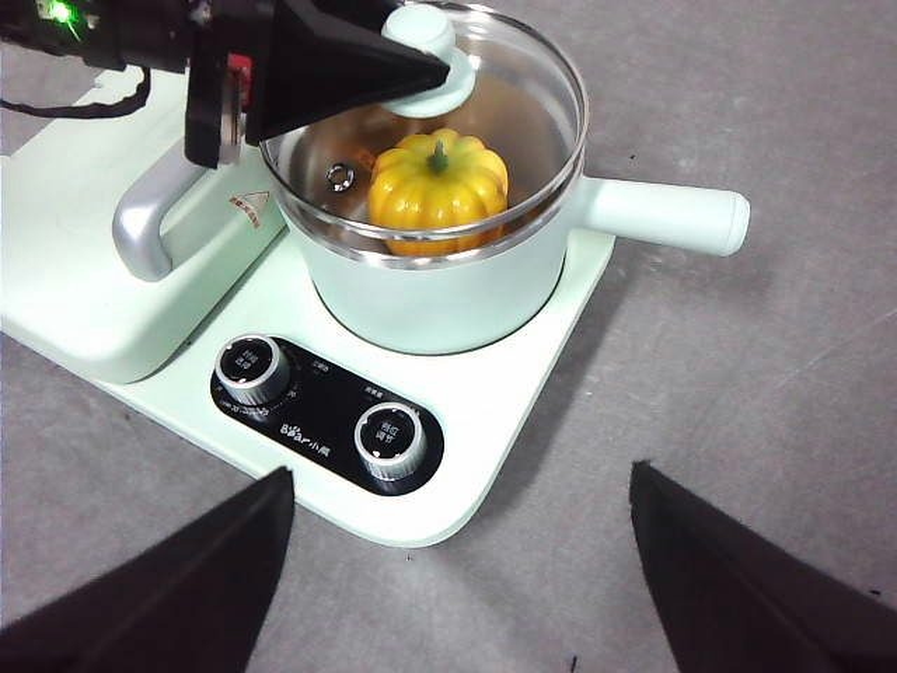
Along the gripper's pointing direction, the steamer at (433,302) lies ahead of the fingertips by 18 cm.
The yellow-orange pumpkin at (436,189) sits 24 cm from the gripper's fingertips.
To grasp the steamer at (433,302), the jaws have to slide left.
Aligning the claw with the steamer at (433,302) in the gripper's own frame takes 1 cm left and 2 cm down.
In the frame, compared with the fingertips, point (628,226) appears higher.
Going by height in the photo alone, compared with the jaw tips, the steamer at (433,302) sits higher.
